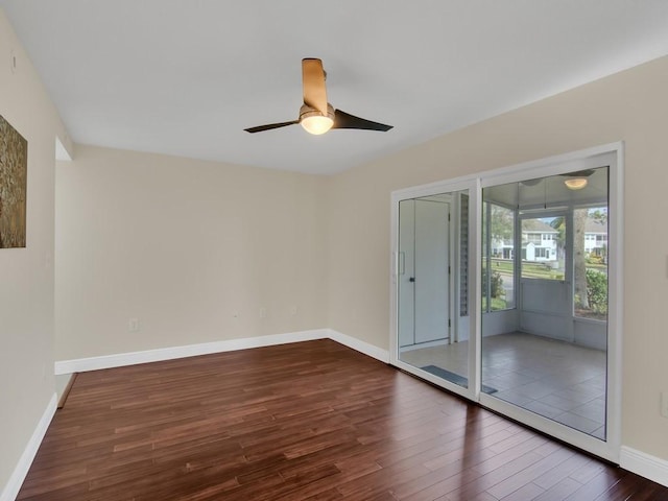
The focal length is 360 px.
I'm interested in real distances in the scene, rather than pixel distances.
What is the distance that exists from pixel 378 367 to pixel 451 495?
2124 millimetres

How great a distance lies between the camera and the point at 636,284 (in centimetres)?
222

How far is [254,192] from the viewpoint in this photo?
4934 mm

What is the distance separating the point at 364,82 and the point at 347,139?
4.11ft

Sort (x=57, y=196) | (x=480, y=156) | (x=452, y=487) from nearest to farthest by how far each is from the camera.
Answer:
(x=452, y=487), (x=480, y=156), (x=57, y=196)

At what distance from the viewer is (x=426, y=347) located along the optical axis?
4.18 metres

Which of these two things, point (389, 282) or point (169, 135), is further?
point (389, 282)

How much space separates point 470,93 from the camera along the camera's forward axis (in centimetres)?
261

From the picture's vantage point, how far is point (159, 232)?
432 cm

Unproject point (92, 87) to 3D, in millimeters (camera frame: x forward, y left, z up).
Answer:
(2549, 1694, 1145)

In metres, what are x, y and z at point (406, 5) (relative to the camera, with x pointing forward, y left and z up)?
(1.69, -0.34, 1.14)

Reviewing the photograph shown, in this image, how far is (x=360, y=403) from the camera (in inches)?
125

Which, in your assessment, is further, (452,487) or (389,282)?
(389,282)

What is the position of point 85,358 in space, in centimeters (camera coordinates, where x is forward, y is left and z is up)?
(393, 269, -117)

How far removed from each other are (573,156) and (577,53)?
695mm

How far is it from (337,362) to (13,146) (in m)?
3.49

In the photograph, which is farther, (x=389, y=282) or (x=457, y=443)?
(x=389, y=282)

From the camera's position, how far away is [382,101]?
2762 mm

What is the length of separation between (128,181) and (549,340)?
177 inches

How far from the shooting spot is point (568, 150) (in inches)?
101

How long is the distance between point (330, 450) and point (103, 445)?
1546 mm

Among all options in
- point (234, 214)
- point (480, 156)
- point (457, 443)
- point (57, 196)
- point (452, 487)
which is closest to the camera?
point (452, 487)

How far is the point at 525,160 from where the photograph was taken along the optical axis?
111 inches
